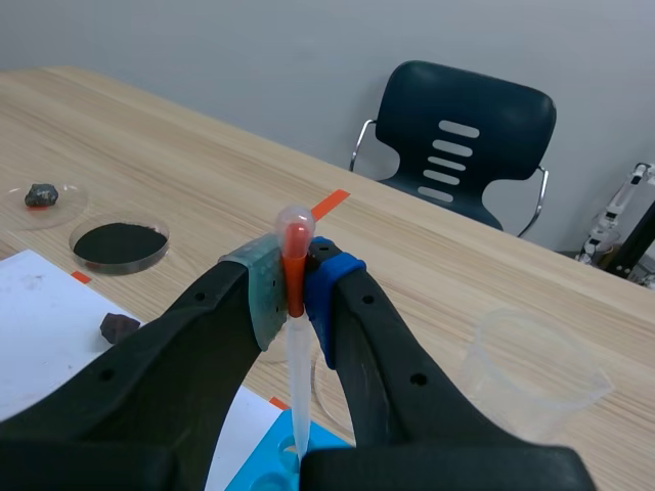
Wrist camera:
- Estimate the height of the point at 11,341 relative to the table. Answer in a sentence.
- The point at 11,341 is 0.0 cm above the table.
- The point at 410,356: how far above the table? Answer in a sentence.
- The point at 410,356 is 21.5 cm above the table.
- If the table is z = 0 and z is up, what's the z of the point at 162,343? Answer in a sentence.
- Relative to the table, the height of the point at 162,343 is 21.0 cm.
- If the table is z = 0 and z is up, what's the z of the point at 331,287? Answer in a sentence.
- Relative to the table, the height of the point at 331,287 is 20.4 cm.
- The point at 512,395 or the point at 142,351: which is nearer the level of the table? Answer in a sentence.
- Of the point at 512,395 and the point at 142,351, the point at 512,395 is lower.
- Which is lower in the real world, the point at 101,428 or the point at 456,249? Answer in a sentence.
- Of the point at 101,428 and the point at 456,249, the point at 456,249 is lower.
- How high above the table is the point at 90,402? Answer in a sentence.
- The point at 90,402 is 21.2 cm above the table.
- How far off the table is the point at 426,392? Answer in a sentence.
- Relative to the table, the height of the point at 426,392 is 21.7 cm.
